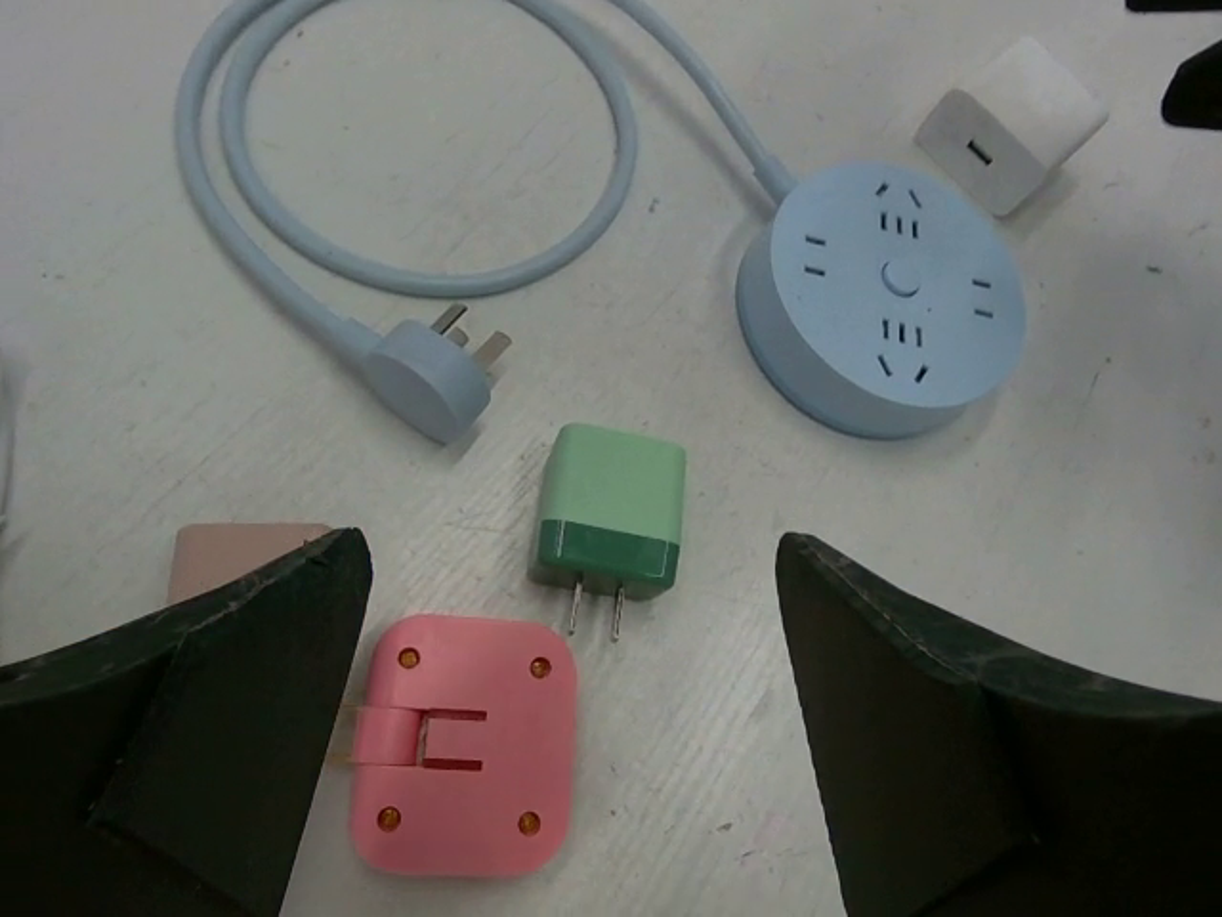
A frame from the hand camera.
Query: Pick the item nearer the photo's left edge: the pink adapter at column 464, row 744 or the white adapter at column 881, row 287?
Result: the pink adapter
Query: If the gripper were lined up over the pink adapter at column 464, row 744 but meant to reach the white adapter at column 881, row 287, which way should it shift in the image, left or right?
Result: right
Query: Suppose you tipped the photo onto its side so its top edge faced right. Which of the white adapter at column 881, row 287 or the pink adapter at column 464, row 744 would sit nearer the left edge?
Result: the pink adapter
